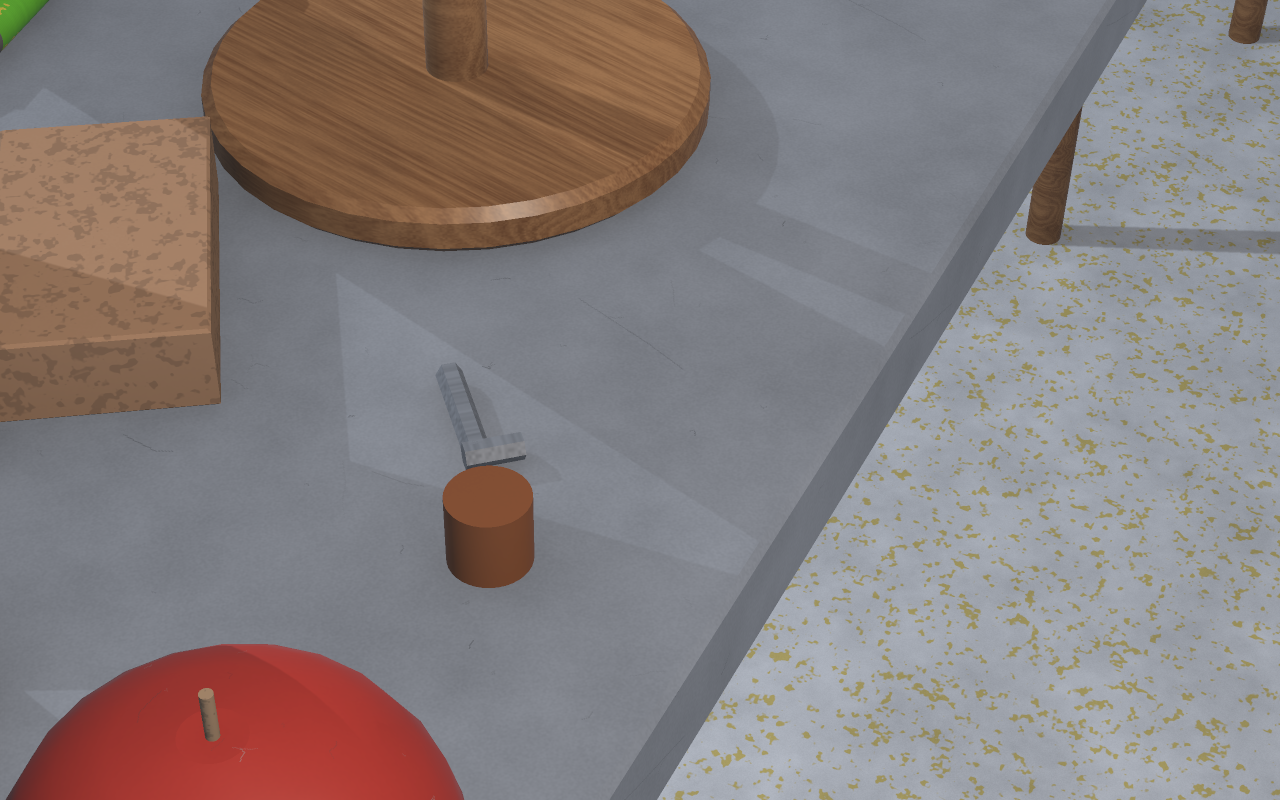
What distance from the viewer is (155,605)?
0.50m

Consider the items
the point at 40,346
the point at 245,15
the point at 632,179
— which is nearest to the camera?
the point at 40,346

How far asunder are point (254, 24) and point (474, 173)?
0.329 ft

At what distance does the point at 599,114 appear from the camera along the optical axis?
62.3 centimetres

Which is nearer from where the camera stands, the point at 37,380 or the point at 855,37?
the point at 37,380

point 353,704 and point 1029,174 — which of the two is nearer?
point 353,704

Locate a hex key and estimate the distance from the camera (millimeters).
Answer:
[472,424], 537 millimeters

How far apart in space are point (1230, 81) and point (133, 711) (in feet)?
5.77

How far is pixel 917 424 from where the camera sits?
163.8cm

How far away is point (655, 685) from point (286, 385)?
133mm

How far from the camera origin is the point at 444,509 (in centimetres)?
49.7

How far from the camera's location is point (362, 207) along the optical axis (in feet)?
1.94

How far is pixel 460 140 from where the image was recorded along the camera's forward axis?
61.3 centimetres

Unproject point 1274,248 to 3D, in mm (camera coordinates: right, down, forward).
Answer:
(508, -121, 1806)

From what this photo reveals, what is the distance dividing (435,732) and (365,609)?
0.04m

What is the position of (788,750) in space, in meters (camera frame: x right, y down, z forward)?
(0.092, 0.218, 1.403)

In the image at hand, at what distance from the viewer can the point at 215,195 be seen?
1.966 ft

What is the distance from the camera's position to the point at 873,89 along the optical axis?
26.00 inches
